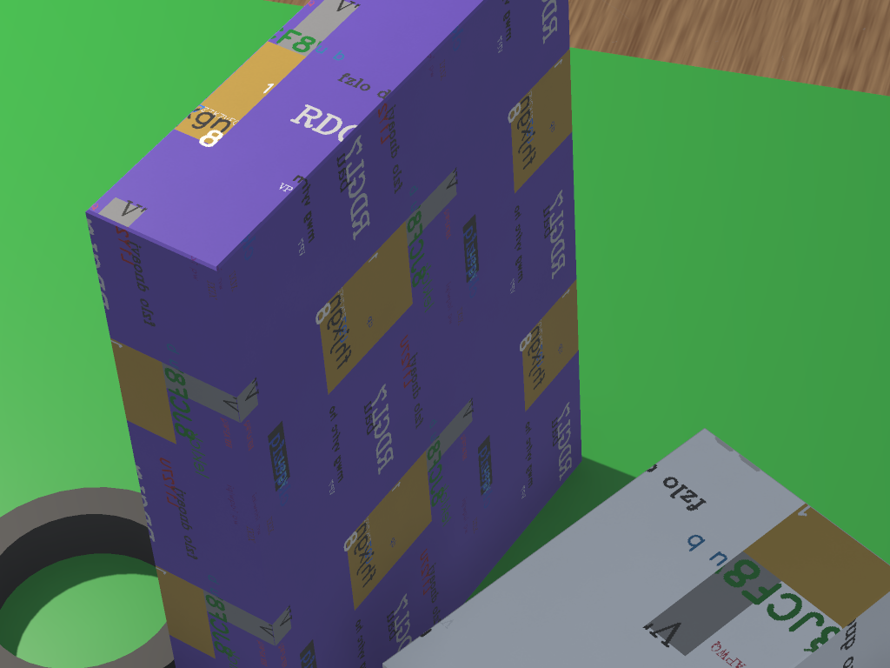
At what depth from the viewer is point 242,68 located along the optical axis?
899mm

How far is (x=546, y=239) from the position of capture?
1026 mm

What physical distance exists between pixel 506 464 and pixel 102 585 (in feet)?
0.55

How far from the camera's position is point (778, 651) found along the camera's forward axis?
0.98 meters

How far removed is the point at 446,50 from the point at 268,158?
76 millimetres

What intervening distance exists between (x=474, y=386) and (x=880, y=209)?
0.29 meters

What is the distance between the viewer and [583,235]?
4.035 ft

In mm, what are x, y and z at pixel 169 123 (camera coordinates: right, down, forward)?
(-127, -97, 1297)

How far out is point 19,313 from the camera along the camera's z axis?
1.22m

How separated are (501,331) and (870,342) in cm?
21.8

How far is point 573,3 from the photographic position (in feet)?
7.93

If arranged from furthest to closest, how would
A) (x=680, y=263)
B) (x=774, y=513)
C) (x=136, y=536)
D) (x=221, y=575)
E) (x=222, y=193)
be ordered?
1. (x=680, y=263)
2. (x=136, y=536)
3. (x=774, y=513)
4. (x=221, y=575)
5. (x=222, y=193)

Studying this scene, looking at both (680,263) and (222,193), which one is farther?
(680,263)

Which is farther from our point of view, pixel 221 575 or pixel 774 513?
pixel 774 513

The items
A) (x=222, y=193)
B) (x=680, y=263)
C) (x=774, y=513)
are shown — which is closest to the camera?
(x=222, y=193)

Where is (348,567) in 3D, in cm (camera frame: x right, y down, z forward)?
(-3.4, 8.2, 98.9)

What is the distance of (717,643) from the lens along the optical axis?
98.9 centimetres

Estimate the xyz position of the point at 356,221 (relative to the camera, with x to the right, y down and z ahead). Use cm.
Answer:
(-2.8, -3.6, 89.8)

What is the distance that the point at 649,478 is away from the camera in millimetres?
1044

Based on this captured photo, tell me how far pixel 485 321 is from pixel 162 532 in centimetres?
14.1

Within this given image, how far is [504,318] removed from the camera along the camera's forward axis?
1021 mm

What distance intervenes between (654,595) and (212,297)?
0.787 feet

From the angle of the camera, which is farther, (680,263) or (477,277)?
(680,263)
